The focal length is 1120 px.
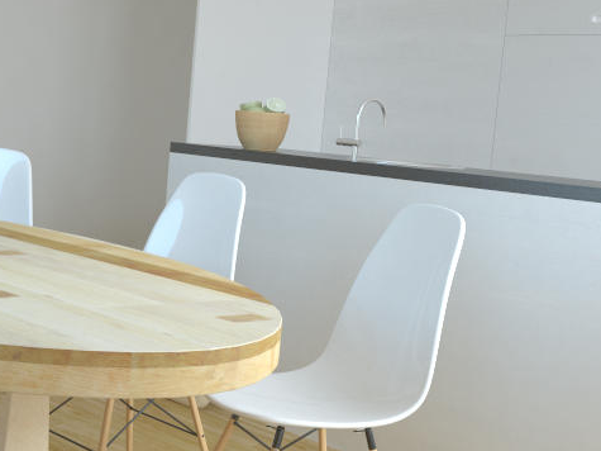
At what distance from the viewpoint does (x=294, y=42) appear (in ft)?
19.6

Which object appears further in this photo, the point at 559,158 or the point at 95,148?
the point at 95,148

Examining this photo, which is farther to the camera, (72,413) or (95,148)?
(95,148)

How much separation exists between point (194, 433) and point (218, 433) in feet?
2.60

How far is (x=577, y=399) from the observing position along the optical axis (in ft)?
10.3

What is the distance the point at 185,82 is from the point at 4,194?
374 cm

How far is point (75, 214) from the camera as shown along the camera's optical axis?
6.73 meters

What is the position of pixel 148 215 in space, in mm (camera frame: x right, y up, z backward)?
(-976, 61, -7148)

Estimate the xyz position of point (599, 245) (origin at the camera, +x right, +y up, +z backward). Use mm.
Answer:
(788, -52, -3102)

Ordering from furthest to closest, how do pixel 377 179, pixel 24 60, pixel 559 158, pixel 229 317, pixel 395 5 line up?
1. pixel 24 60
2. pixel 395 5
3. pixel 559 158
4. pixel 377 179
5. pixel 229 317

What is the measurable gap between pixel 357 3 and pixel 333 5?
0.54 ft

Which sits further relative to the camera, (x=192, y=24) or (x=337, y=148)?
(x=192, y=24)

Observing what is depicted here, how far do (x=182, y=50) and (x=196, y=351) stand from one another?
5.79 meters

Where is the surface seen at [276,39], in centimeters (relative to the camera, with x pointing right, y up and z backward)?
(-13, 97, -589)

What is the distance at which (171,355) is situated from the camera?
1549 millimetres

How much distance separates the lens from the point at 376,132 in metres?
5.97

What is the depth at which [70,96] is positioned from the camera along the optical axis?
21.7 feet

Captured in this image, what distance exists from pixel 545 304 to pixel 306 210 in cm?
94

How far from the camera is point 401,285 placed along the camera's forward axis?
2555 millimetres

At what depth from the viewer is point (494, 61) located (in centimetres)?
547

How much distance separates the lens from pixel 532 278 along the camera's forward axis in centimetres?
324

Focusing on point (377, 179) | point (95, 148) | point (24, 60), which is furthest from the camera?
point (95, 148)

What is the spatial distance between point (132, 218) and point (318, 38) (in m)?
1.78
